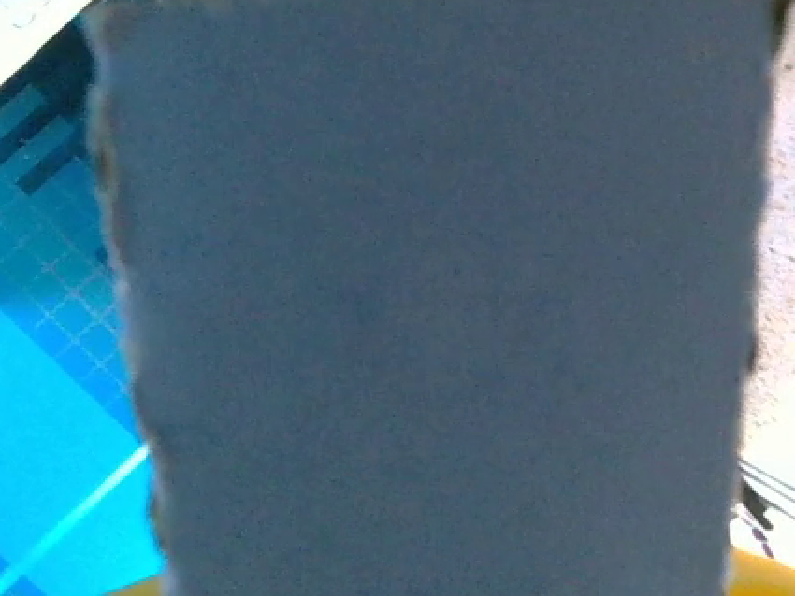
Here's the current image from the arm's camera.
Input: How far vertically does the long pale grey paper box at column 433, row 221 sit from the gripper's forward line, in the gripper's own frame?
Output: 0.054 meters up.
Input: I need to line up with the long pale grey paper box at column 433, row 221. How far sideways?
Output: 0.003 meters to the left.
